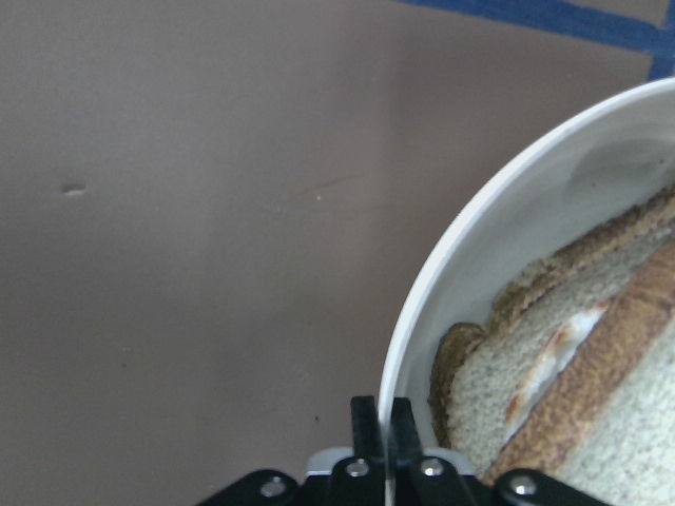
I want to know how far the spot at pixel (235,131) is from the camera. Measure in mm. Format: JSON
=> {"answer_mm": 146}
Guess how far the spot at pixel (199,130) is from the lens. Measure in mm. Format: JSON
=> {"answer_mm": 144}
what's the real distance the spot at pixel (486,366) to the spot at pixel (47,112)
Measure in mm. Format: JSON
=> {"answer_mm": 152}
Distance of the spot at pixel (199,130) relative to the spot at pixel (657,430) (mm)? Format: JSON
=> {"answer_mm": 160}
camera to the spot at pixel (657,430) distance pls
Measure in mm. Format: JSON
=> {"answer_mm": 142}
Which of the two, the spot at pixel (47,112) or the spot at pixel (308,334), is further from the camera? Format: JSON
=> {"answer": "spot at pixel (308,334)"}
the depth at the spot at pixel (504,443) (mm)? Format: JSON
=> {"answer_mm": 157}
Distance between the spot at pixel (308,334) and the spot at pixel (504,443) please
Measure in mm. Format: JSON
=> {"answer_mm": 73}
